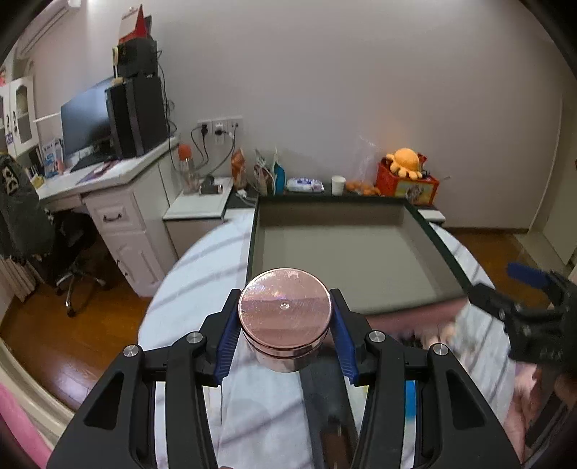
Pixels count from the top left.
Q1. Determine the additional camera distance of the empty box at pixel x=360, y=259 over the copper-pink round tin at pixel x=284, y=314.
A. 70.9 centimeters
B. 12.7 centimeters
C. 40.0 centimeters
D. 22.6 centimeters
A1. D

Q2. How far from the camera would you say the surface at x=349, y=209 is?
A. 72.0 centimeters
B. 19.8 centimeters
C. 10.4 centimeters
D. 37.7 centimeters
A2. D

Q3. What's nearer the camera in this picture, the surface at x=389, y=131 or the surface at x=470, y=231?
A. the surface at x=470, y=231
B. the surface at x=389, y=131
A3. B

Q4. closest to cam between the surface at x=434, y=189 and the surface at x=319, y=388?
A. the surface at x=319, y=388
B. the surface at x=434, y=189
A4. A

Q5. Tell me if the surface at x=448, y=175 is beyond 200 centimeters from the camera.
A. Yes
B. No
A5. B

